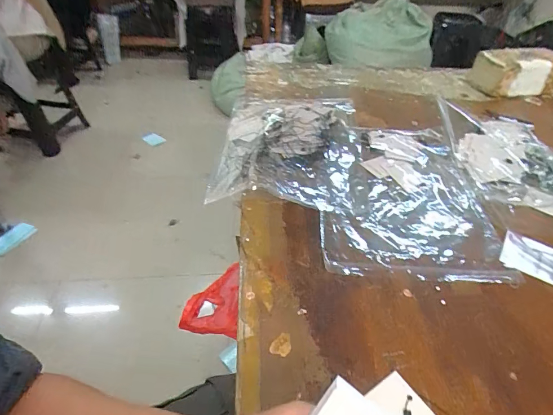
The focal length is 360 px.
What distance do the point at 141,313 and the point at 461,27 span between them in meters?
2.687

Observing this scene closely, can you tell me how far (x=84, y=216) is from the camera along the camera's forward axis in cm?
174.5

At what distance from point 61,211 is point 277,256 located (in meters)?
1.672

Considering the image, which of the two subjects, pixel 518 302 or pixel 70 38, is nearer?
pixel 518 302

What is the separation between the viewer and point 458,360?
355 mm

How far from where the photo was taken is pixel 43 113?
1.749m

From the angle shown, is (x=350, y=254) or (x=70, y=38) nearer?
(x=350, y=254)

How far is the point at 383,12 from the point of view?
5.680 ft

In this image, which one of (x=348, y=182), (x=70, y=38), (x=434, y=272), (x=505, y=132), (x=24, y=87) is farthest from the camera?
(x=70, y=38)

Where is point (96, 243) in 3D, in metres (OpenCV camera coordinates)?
(-0.834, 0.170, 1.703)

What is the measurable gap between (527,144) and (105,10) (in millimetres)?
2276

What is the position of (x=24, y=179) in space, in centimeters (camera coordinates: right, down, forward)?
(-120.0, -13.6, 177.2)

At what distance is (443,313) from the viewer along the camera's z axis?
39.5 centimetres

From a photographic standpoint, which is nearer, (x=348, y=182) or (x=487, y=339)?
(x=487, y=339)

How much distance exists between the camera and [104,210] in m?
1.729

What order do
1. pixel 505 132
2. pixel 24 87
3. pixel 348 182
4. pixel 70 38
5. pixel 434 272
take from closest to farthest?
pixel 434 272 → pixel 348 182 → pixel 505 132 → pixel 24 87 → pixel 70 38

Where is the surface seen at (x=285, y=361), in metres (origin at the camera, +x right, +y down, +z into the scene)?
(0.010, 0.151, 0.348)

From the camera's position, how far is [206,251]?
135.8 cm

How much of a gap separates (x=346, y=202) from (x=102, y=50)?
99.62 inches

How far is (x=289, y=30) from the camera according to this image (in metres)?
2.423

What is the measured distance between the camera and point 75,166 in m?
1.782

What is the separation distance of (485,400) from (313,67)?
0.785 meters

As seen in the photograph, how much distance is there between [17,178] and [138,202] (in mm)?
636
